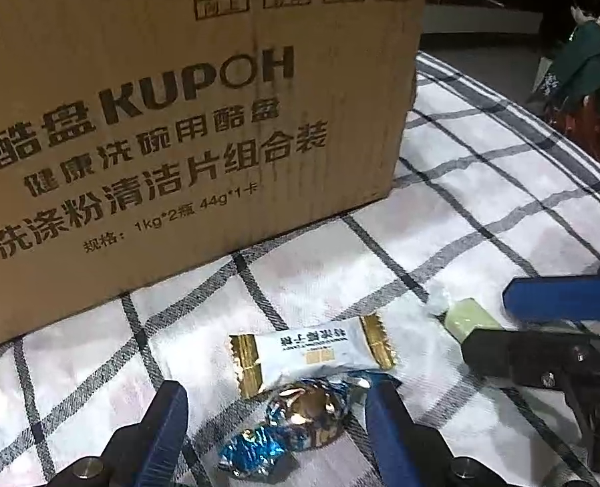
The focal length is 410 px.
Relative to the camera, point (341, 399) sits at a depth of 128 mm.
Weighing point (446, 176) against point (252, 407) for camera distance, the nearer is point (252, 407).
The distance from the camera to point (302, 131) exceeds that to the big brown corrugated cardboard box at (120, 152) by 32 mm.
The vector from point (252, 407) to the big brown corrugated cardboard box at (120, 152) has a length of 99 mm.
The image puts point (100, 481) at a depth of 66 mm.
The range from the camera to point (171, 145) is 131 mm.
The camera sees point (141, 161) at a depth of 129 mm.
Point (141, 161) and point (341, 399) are 103 mm apart.
